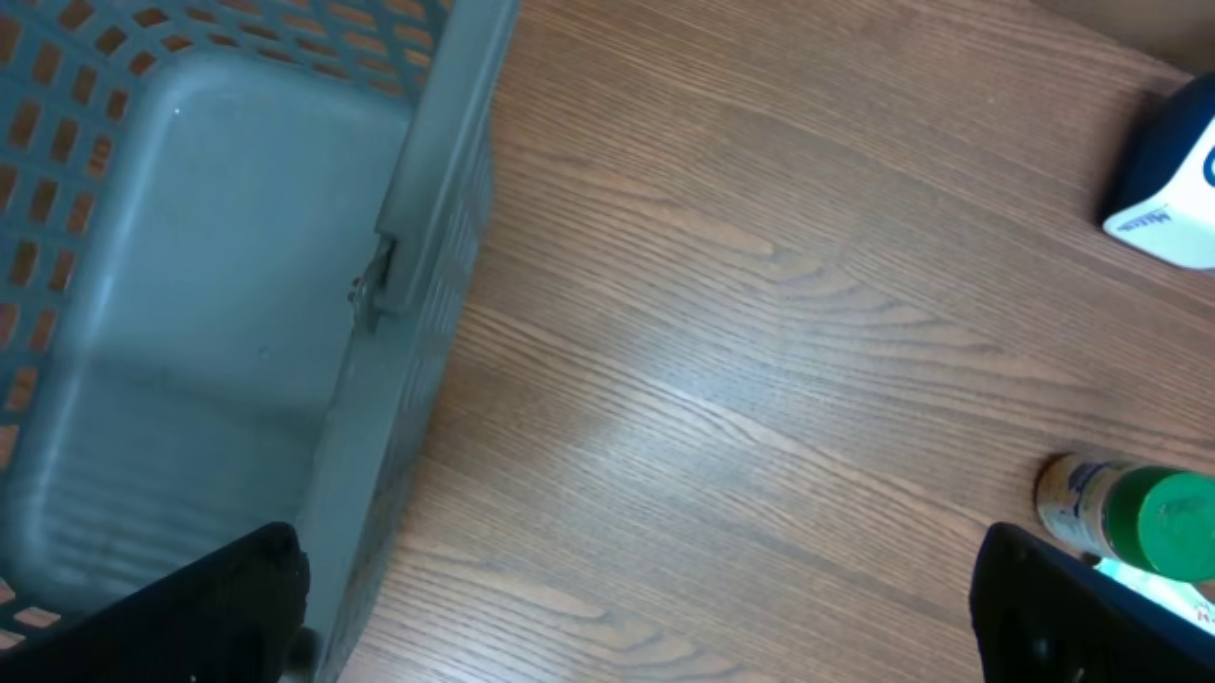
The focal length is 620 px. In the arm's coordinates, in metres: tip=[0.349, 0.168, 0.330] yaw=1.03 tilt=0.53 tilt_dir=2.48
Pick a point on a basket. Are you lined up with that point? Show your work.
Basket: at (247, 162)
Spot straight below the gripper: (573, 423)
Error right in the image: about -0.220 m
Error up in the image: about 0.171 m
Image right, in the arm's axes = (cos(yaw), sin(yaw)) = (cos(1.03), sin(1.03)) = (0.515, 0.857)
Image up, in the arm's axes = (-sin(yaw), cos(yaw)) = (-0.857, 0.515)
Move = error right * image right + error up * image up = -0.220 * (0.515, 0.857) + 0.171 * (-0.857, 0.515) = (-0.260, -0.100) m
Goal = tip + move = (0.349, 0.168) + (-0.260, -0.100) = (0.089, 0.068) m
Distance to move = sqrt((-0.260)^2 + (-0.100)^2) = 0.279 m
Lined up (within 0.02 m)? 0.279 >= 0.02, so no
